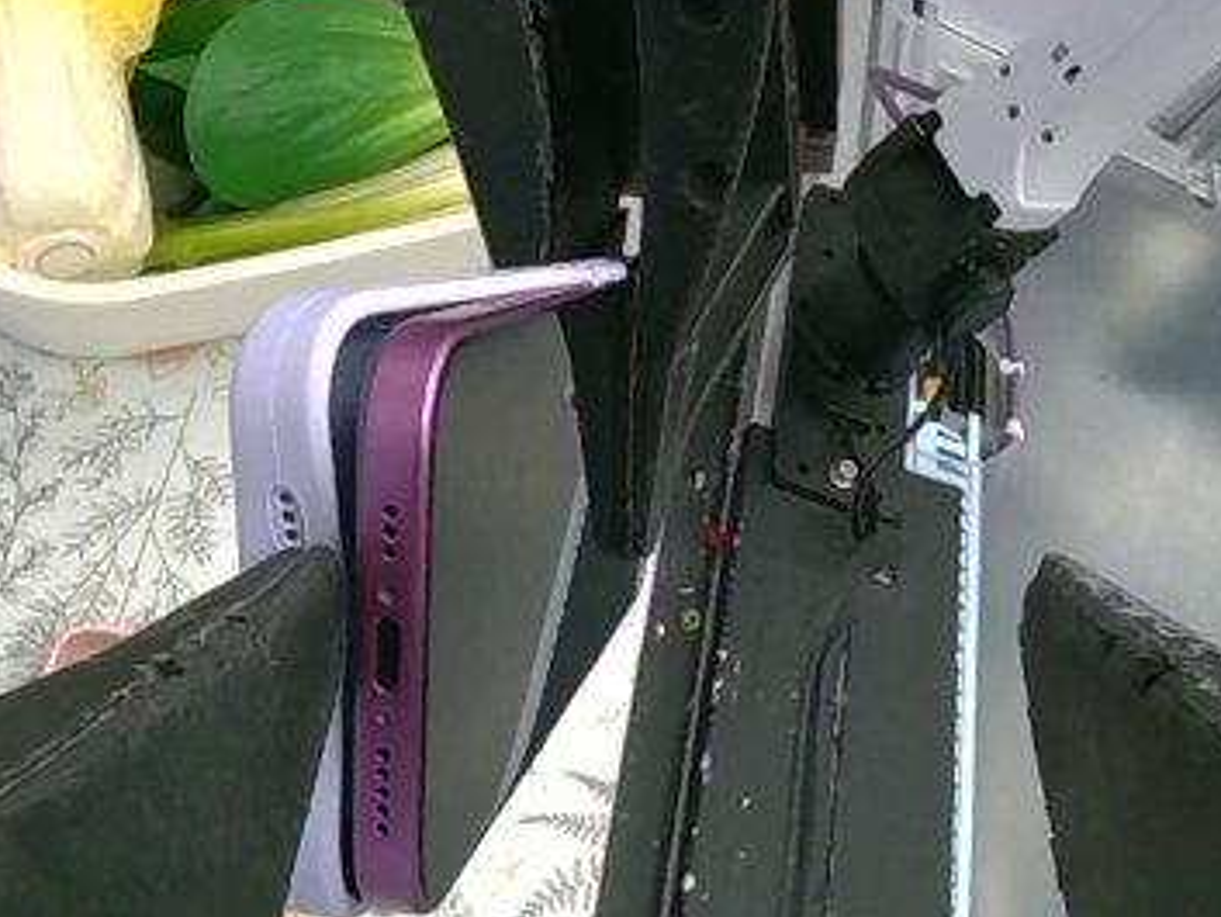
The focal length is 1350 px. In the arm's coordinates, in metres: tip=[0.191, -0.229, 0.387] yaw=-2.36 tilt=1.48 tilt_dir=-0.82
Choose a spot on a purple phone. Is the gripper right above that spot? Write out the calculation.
Purple phone: pixel (472, 475)
Where the gripper would land: (525, 753)
Error right in the picture ≈ -0.020 m
Error up in the picture ≈ 0.018 m
Picture right, in the arm's axes = (cos(yaw), sin(yaw)) = (cos(-2.36), sin(-2.36)) = (-0.710, -0.704)
Picture up, in the arm's axes = (-sin(yaw), cos(yaw)) = (0.704, -0.710)
Move = error right × picture right + error up × picture up = -0.020 × (-0.710, -0.704) + 0.018 × (0.704, -0.710) = (0.027, 0.001) m
Target = tip + move = (0.191, -0.229) + (0.027, 0.001) = (0.218, -0.228) m
Distance to move = √(0.027² + 0.001²) = 0.027 m
Lined up (within 0.02 m)? 0.027 ≥ 0.02, so no
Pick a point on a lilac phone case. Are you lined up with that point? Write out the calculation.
Lilac phone case: pixel (288, 361)
Where the gripper would land: (525, 753)
Error right in the picture ≈ -0.044 m
Error up in the picture ≈ 0.020 m
Picture right, in the arm's axes = (cos(yaw), sin(yaw)) = (cos(-2.36), sin(-2.36)) = (-0.710, -0.704)
Picture up, in the arm's axes = (-sin(yaw), cos(yaw)) = (0.704, -0.710)
Move = error right × picture right + error up × picture up = -0.044 × (-0.710, -0.704) + 0.020 × (0.704, -0.710) = (0.045, 0.017) m
Target = tip + move = (0.191, -0.229) + (0.045, 0.017) = (0.236, -0.212) m
Distance to move = √(0.045² + 0.017²) = 0.048 m
Lined up (within 0.02 m)? 0.048 ≥ 0.02, so no
